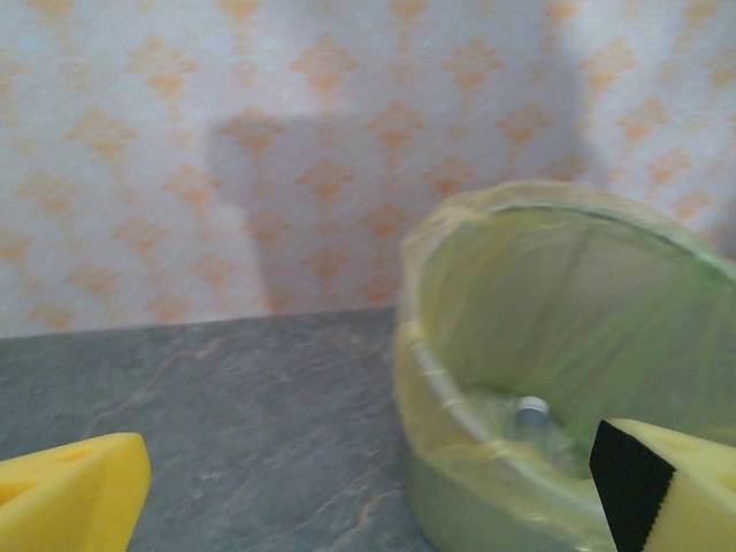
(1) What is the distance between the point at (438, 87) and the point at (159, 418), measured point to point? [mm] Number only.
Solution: 481
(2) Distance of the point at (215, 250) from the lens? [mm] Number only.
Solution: 547
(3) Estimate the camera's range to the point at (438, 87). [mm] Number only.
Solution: 443
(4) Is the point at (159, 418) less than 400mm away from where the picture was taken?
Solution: no
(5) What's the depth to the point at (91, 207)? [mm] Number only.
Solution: 480
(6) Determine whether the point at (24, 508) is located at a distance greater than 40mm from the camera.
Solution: yes
